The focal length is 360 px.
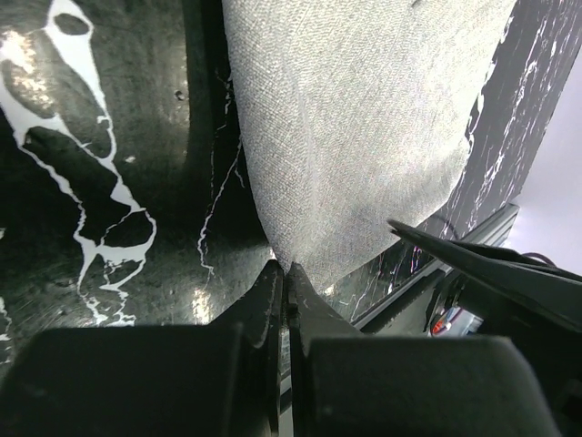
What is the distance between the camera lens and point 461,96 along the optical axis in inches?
9.83

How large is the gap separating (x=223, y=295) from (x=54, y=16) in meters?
0.120

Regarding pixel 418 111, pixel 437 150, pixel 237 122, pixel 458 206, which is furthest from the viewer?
pixel 458 206

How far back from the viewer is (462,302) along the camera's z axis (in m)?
0.502

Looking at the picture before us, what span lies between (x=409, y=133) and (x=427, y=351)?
0.199 m

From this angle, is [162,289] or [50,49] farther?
[162,289]

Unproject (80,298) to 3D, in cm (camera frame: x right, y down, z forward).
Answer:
(-7.0, 2.5, 11.6)

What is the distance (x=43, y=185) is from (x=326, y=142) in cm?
11.4

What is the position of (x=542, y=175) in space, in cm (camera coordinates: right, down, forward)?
(47.6, -8.9, 66.7)

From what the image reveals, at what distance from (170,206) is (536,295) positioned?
0.459ft

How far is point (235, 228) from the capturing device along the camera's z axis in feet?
0.511

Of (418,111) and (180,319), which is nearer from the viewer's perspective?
(180,319)

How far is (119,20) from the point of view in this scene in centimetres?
9.4

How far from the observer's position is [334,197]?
0.604 feet

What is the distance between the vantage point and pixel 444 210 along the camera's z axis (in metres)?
0.366

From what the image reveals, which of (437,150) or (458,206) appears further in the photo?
(458,206)

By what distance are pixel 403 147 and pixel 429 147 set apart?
0.113 feet

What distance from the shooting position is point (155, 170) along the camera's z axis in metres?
0.118

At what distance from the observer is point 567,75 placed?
56.4 cm

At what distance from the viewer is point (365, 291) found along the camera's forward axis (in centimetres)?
29.3

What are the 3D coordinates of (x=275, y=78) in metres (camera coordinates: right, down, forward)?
(-0.006, -0.051, 0.126)

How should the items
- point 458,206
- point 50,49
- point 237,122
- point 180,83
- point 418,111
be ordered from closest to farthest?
point 50,49, point 180,83, point 237,122, point 418,111, point 458,206

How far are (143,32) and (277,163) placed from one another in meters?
0.062
